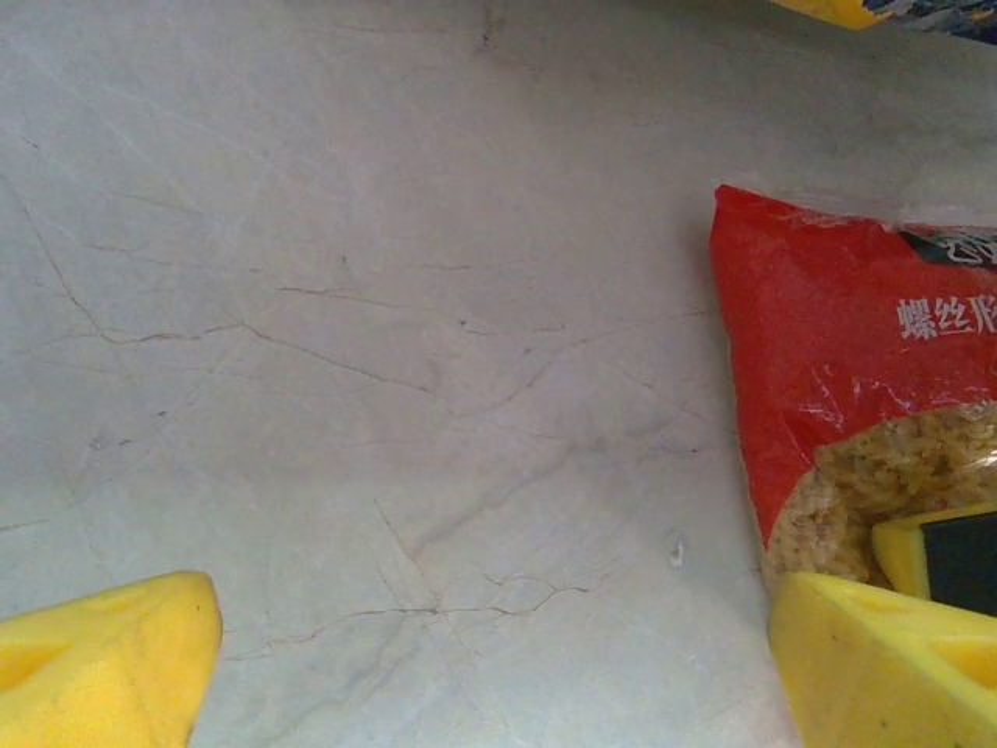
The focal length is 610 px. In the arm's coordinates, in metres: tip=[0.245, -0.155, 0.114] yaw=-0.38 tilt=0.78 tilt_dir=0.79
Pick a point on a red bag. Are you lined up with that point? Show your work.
Red bag: pixel (860, 320)
Spot straight below the gripper: (374, 573)
Error right in the image ≈ 0.154 m
Error up in the image ≈ 0.081 m
Image right, in the arm's axes = (cos(yaw), sin(yaw)) = (cos(-0.38), sin(-0.38)) = (0.929, -0.371)
Image up, in the arm's axes = (-sin(yaw), cos(yaw)) = (0.371, 0.929)
Move = error right × image right + error up × image up = 0.154 × (0.929, -0.371) + 0.081 × (0.371, 0.929) = (0.173, 0.018) m
Target = tip + move = (0.245, -0.155) + (0.173, 0.018) = (0.418, -0.137) m
Distance to move = √(0.173² + 0.018²) = 0.174 m
Lined up (within 0.02 m)? 0.174 ≥ 0.02, so no
